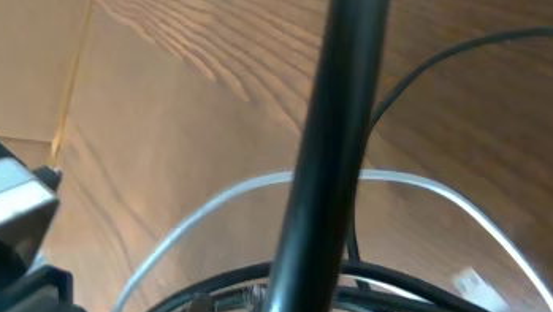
Q1. I'd like the distance from the camera to the spot at [86, 246].
A1. About 72.0 centimeters

Q2. What's the camera depth reading for the spot at [235, 87]?
A2. About 45.1 centimeters

Q3. From the camera's point of view, is the spot at [484, 209] more than 20 centimeters away?
A3. Yep

Q4. Please report the distance between the lens and the spot at [408, 225].
A4. About 29.7 centimeters

Q5. Estimate the distance between the camera and the spot at [495, 56].
A5. About 26.7 centimeters

